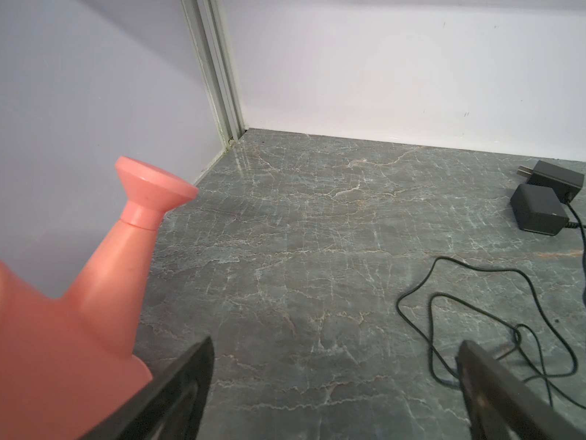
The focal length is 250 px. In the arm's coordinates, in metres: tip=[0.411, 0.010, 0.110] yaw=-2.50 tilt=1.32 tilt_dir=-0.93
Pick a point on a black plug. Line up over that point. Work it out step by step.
Black plug: at (564, 180)
Spot straight below the gripper: (326, 425)
Offset right in the image ≈ 0.278 m
Offset up in the image ≈ 0.203 m
Image right, in the arm's axes = (cos(yaw), sin(yaw)) = (cos(-2.50), sin(-2.50)) = (-0.801, -0.598)
Image up, in the arm's axes = (-sin(yaw), cos(yaw)) = (0.598, -0.801)
Move = offset right · image right + offset up · image up = 0.278 · (-0.801, -0.598) + 0.203 · (0.598, -0.801) = (-0.101, -0.329) m
Target = tip + move = (0.411, 0.010) + (-0.101, -0.329) = (0.310, -0.319) m
Length of the move = √((-0.101)² + (-0.329)²) = 0.344 m
Lined up to begin with (within 0.02 m)? 0.344 ≥ 0.02, so no
